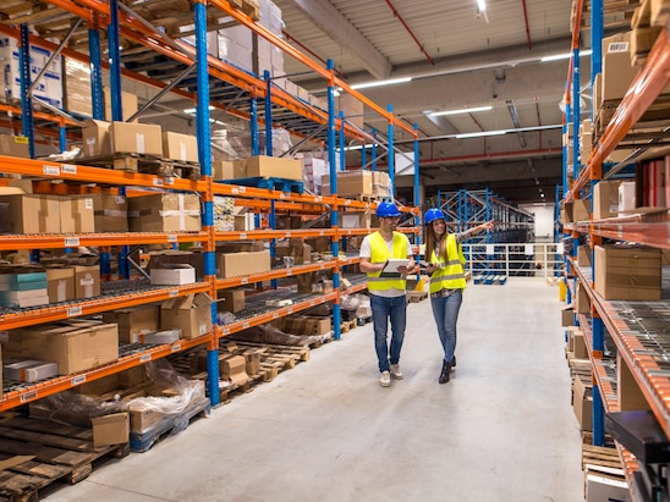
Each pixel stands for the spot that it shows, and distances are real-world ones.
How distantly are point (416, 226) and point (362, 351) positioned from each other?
6732 mm

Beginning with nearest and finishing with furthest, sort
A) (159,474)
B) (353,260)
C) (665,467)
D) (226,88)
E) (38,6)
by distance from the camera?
(665,467) < (159,474) < (38,6) < (226,88) < (353,260)

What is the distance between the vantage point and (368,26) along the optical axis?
1076 cm

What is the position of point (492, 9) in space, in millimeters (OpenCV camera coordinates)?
(3158, -4863, 9953)

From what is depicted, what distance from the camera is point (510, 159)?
23951 millimetres

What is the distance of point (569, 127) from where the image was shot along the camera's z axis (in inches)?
318

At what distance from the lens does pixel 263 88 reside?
736 centimetres

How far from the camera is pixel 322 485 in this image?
3610mm

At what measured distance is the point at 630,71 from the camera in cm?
247

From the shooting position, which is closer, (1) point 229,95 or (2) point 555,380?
(2) point 555,380

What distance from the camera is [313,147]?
1407 cm

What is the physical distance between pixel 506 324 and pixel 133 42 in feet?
24.0

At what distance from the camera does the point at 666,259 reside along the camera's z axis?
14.7ft

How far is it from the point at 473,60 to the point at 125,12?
30.0 feet

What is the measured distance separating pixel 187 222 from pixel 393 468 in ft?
9.81

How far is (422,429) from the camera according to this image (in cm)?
452

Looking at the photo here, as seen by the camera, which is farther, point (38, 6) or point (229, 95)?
point (229, 95)

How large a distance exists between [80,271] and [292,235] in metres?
3.13

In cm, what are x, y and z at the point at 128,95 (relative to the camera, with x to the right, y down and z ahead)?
(-271, -204, 660)

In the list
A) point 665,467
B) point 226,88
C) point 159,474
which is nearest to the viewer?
point 665,467

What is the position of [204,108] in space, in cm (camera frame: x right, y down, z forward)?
(-132, -145, 510)

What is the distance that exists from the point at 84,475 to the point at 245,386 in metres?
2.11

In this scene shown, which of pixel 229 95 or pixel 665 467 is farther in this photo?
pixel 229 95
